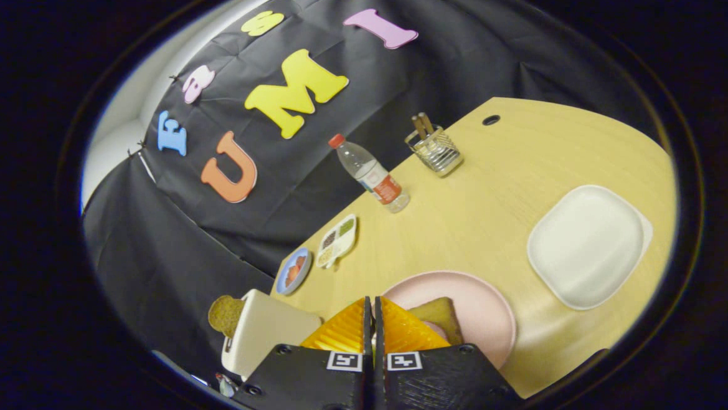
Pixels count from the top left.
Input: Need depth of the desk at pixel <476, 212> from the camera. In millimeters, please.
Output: Approximately 282 millimeters
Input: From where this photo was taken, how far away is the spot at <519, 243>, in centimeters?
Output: Approximately 18.4 centimeters
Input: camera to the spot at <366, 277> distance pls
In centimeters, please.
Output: Approximately 36.4 centimeters
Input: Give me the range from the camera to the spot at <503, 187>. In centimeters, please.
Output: Approximately 27.0 centimeters
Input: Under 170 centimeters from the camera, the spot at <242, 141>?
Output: Yes
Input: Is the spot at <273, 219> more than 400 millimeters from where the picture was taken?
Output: Yes
